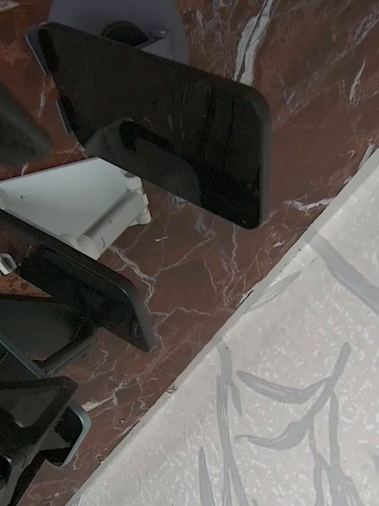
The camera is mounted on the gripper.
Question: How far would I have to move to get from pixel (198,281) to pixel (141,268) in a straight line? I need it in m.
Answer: Approximately 0.073 m.

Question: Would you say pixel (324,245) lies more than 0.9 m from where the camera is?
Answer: No.

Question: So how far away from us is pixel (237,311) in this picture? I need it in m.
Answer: Approximately 0.563 m.

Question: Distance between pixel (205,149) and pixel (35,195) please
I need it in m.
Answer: Somewhere around 0.166 m.

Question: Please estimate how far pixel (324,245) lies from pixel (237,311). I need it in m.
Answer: The distance is about 0.146 m.

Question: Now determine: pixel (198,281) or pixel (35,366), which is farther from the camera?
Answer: Pixel (198,281) is deeper.

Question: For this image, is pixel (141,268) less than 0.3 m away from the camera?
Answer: No.

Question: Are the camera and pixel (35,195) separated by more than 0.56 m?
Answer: No.

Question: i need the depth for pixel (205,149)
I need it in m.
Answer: Its depth is about 0.219 m.

